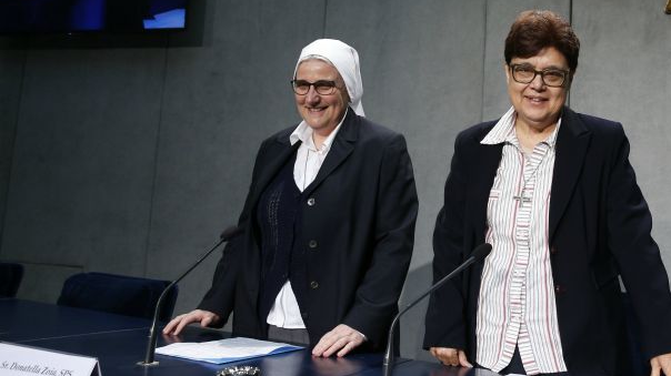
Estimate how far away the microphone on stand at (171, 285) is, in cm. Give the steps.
Opposite edges: (226, 229), (142, 366)
True size ≈ 33.4 cm
Size in the image = √((226 − 142)² + (366 − 229)²) = 161 px
Focal length ≈ 740 px
Distance = focal length × true size / size in the image = 740 × 33.4 / 161 = 153.5 cm
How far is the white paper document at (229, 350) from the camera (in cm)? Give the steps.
Opposite edges: (156, 355), (290, 344)
True size ≈ 30.7 cm
Size in the image = √((290 − 156)² + (355 − 344)²) = 134 px
Distance = focal length × true size / size in the image = 740 × 30.7 / 134 = 169.5 cm
